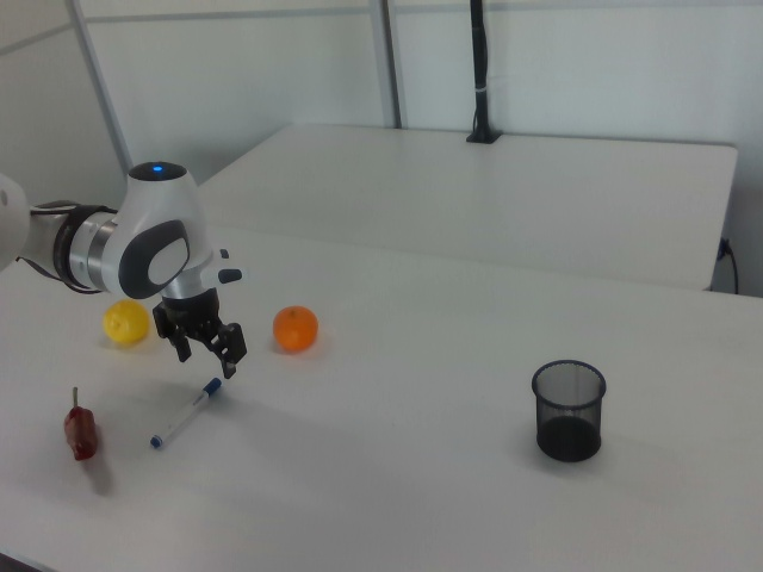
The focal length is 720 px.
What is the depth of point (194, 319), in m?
1.020
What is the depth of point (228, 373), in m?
1.099
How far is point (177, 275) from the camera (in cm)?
96.0
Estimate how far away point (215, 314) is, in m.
1.042
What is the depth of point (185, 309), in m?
1.005
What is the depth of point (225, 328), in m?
1.041
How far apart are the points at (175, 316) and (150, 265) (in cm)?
17.4
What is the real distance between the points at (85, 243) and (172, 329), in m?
0.286
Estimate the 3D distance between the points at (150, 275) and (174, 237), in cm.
5.6
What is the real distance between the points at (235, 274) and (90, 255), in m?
0.206
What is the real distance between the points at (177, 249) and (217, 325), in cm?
18.7
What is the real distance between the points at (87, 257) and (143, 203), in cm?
9.2
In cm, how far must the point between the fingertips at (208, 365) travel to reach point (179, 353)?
4.8
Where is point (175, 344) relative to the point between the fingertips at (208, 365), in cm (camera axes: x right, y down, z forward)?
-4.6, -3.3, -1.3
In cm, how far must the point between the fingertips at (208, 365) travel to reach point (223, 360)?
6.5
